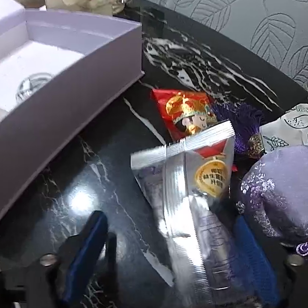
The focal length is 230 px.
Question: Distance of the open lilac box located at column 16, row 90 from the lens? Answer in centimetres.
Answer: 20.8 cm.

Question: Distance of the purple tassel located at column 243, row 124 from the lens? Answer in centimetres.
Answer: 17.8 cm.

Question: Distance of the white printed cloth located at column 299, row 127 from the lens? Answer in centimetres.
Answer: 13.1 cm.

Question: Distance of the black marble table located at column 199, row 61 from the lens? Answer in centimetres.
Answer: 24.9 cm.

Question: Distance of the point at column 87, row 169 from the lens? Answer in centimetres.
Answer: 15.8 cm.

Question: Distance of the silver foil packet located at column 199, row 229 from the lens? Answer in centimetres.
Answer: 10.2 cm.

